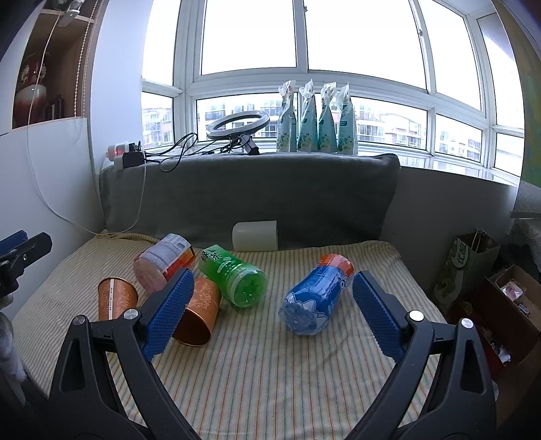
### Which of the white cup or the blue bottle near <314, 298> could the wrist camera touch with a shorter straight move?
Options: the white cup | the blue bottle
the blue bottle

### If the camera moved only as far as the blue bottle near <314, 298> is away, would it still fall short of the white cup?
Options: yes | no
yes

